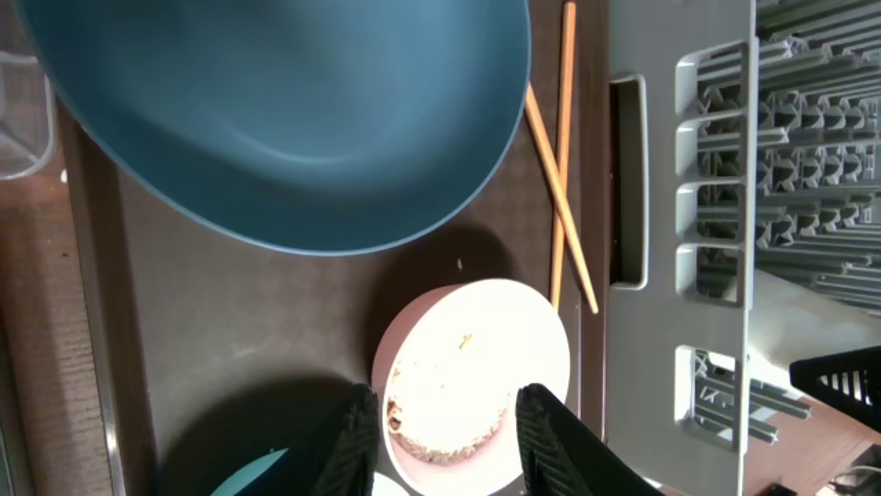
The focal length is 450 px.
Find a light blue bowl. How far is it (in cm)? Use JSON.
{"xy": [310, 117], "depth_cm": 22.2}
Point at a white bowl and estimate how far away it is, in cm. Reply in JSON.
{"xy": [493, 309], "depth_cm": 26.5}
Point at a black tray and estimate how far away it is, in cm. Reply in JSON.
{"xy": [237, 325], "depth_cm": 21.5}
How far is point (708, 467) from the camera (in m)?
0.30
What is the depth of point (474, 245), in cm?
28.0
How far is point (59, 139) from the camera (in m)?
0.17
